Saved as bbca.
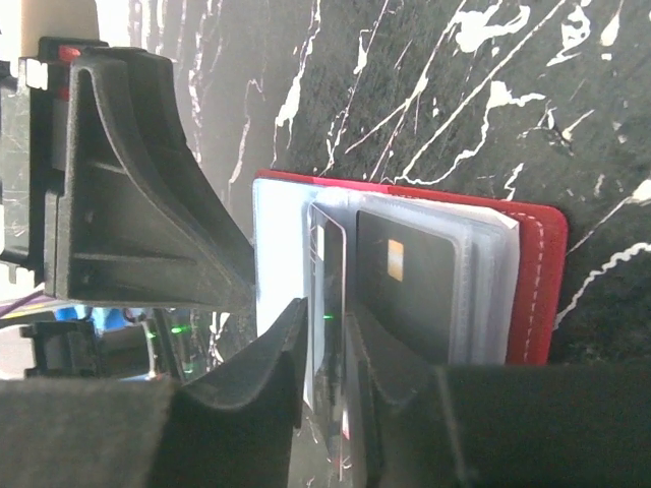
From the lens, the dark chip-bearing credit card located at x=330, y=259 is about 5.9 in away.
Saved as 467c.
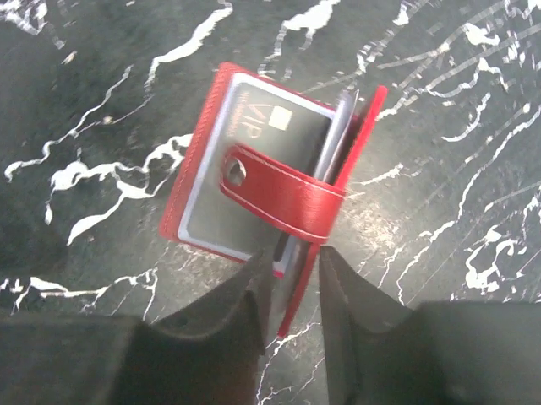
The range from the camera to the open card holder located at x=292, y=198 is 6.4 in.
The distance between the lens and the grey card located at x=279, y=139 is 8.4 in.
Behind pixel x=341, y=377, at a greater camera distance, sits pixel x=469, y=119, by 5.2 in.
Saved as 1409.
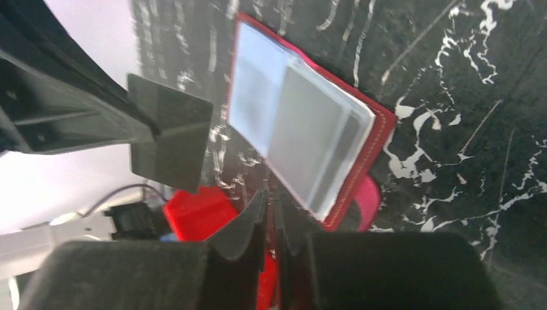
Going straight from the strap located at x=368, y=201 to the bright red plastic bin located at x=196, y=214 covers 8.9 in.
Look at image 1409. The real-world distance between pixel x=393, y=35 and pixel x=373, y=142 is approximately 2.1 in.
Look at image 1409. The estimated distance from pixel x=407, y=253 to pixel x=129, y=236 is 21.0 in.
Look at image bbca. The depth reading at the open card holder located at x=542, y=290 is 3.7 in.
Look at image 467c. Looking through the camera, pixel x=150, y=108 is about 8.2 in away.
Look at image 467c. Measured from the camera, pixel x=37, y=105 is 8.2 in away.
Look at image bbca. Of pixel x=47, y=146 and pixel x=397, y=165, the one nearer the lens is pixel x=397, y=165.
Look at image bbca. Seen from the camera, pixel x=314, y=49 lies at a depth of 6.7 in.
